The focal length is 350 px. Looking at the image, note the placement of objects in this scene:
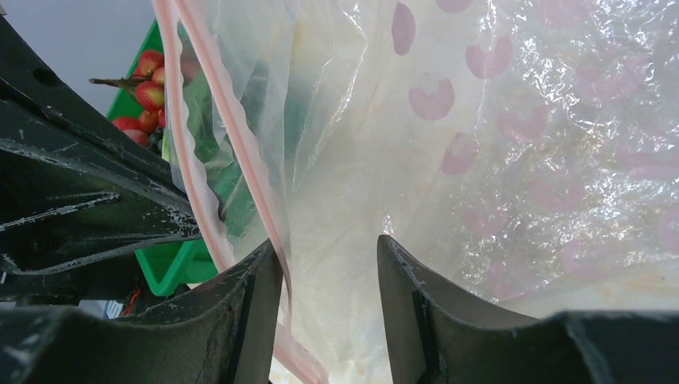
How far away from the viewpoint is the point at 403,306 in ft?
0.31

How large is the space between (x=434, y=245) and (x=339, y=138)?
0.457 feet

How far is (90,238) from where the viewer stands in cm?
13.8

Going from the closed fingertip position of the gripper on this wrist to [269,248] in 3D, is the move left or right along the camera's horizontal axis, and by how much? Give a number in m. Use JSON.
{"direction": "left", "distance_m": 0.021}

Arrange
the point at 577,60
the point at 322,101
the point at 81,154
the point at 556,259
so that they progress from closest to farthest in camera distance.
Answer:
the point at 81,154, the point at 556,259, the point at 577,60, the point at 322,101

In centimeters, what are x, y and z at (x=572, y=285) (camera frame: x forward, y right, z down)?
(19.9, 13.5, 5.3)

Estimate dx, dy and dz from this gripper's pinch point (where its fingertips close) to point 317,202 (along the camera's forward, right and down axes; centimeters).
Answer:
(18.0, -1.7, -1.3)

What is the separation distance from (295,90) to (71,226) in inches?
11.46

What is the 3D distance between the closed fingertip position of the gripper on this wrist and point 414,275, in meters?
0.06

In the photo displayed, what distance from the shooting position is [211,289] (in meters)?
0.09

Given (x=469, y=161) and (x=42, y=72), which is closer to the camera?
(x=42, y=72)

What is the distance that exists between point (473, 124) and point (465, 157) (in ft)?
0.09

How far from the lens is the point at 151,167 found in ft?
0.43

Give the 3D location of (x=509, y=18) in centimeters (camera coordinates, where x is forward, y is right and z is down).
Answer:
(26.3, 13.0, -13.5)

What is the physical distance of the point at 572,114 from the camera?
0.22 meters

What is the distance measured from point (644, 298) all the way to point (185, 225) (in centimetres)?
22.9

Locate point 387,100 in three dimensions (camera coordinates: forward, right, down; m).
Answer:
(0.311, 0.042, -0.084)

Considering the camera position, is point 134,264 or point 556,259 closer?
point 556,259

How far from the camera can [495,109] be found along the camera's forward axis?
251mm

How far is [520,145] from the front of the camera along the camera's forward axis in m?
0.23

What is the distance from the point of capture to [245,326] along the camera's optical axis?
8.4cm

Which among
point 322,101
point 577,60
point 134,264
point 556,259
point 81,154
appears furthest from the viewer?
point 134,264

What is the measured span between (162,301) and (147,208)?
13.89 inches

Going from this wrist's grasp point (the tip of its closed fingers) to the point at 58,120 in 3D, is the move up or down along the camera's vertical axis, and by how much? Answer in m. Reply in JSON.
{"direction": "up", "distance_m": 0.047}

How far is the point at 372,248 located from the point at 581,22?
217 millimetres

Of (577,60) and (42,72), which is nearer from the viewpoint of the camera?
(42,72)

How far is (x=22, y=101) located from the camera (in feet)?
0.39
